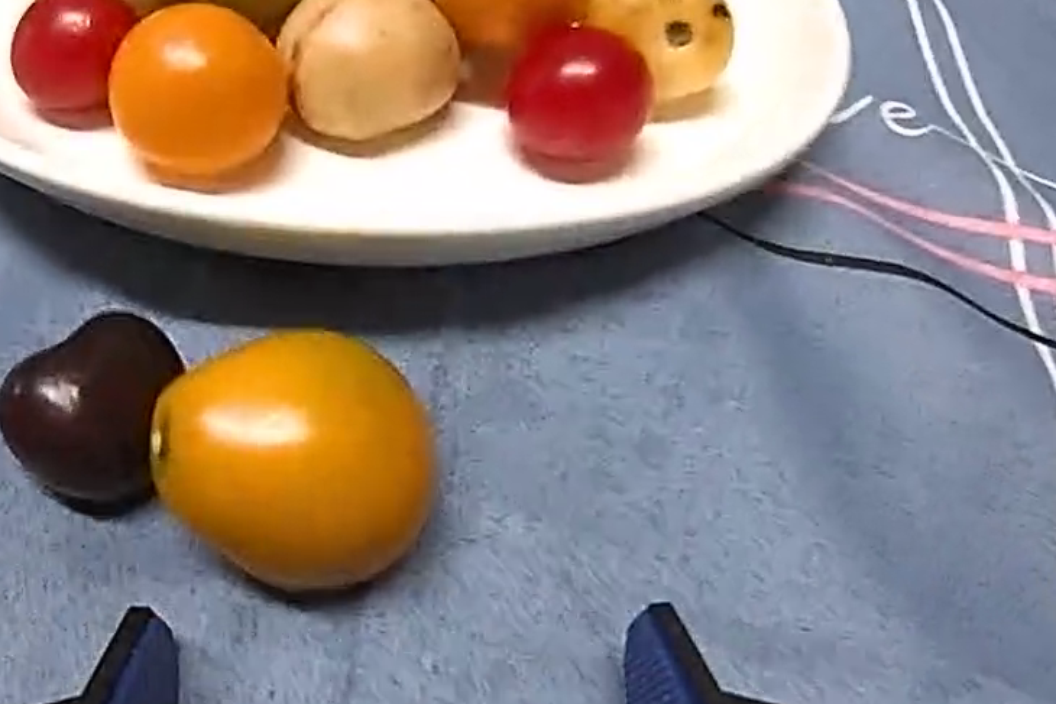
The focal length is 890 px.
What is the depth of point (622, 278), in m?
0.17
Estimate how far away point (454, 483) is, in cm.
14.7
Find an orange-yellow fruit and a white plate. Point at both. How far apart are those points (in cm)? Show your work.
Orange-yellow fruit: pixel (291, 448), depth ≈ 11.4 cm
White plate: pixel (476, 174), depth ≈ 18.8 cm
Gap across the image ≈ 6.3 cm
Depth gap = 18.8 - 11.4 = 7.4 cm
Distance = √(gap across the image² + depth gap²) = √(6.3² + 7.4²) = 9.7 cm
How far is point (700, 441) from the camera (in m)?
0.15
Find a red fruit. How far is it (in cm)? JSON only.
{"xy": [67, 36], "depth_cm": 17.1}
